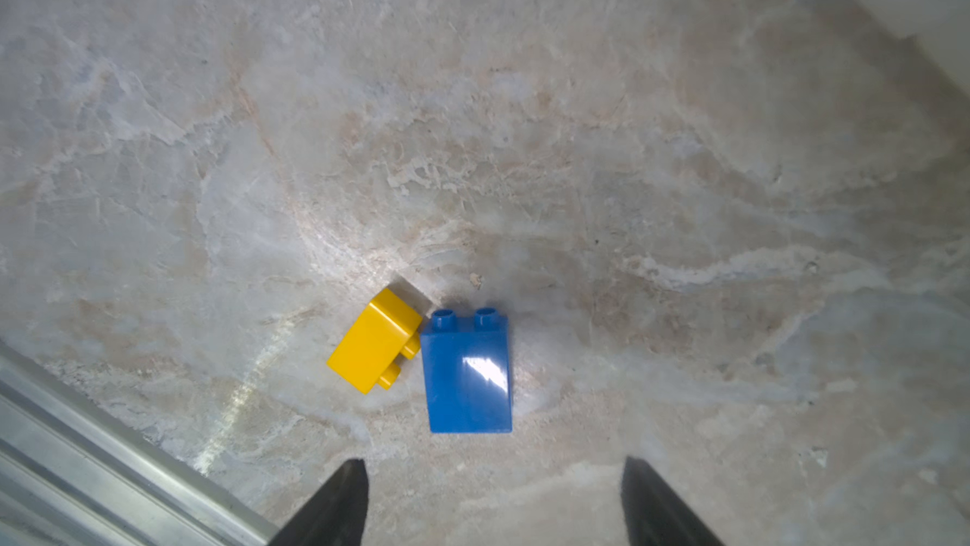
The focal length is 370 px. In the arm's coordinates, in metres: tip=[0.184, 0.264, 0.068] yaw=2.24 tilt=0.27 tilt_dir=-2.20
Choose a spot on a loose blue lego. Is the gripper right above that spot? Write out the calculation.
Loose blue lego: at (468, 378)
Going straight down, the gripper lands at: (501, 394)
Gap right in the picture ≈ -0.012 m
Gap up in the picture ≈ 0.006 m
Picture right, in the arm's axes = (cos(yaw), sin(yaw)) = (cos(2.24), sin(2.24)) = (-0.620, 0.784)
Picture up, in the arm's axes = (-sin(yaw), cos(yaw)) = (-0.784, -0.620)
Move = gap right · picture right + gap up · picture up = -0.012 · (-0.620, 0.784) + 0.006 · (-0.784, -0.620) = (0.003, -0.013) m
New position = tip + move = (0.184, 0.264) + (0.003, -0.013) = (0.187, 0.251) m
Length of the move = √(0.003² + (-0.013)²) = 0.013 m
Lined up (within 0.02 m)? 0.013 < 0.02, so yes
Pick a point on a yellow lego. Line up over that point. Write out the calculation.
Yellow lego: at (373, 348)
Going straight down, the gripper lands at: (501, 394)
Gap right in the picture ≈ -0.047 m
Gap up in the picture ≈ 0.015 m
Picture right, in the arm's axes = (cos(yaw), sin(yaw)) = (cos(2.24), sin(2.24)) = (-0.620, 0.784)
Picture up, in the arm's axes = (-sin(yaw), cos(yaw)) = (-0.784, -0.620)
Move = gap right · picture right + gap up · picture up = -0.047 · (-0.620, 0.784) + 0.015 · (-0.784, -0.620) = (0.017, -0.046) m
New position = tip + move = (0.184, 0.264) + (0.017, -0.046) = (0.201, 0.218) m
Length of the move = √(0.017² + (-0.046)²) = 0.049 m
Already lined up (within 0.02 m)? 0.049 ≥ 0.02, so no
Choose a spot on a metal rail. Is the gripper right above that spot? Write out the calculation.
Metal rail: at (112, 487)
Going straight down, the gripper lands at: (501, 394)
Gap right in the picture ≈ -0.192 m
Gap up in the picture ≈ -0.065 m
Picture right, in the arm's axes = (cos(yaw), sin(yaw)) = (cos(2.24), sin(2.24)) = (-0.620, 0.784)
Picture up, in the arm's axes = (-sin(yaw), cos(yaw)) = (-0.784, -0.620)
Move = gap right · picture right + gap up · picture up = -0.192 · (-0.620, 0.784) + (-0.065) · (-0.784, -0.620) = (0.170, -0.110) m
New position = tip + move = (0.184, 0.264) + (0.170, -0.110) = (0.354, 0.154) m
Length of the move = √(0.170² + (-0.110)²) = 0.202 m
Lined up (within 0.02 m)? 0.202 ≥ 0.02, so no
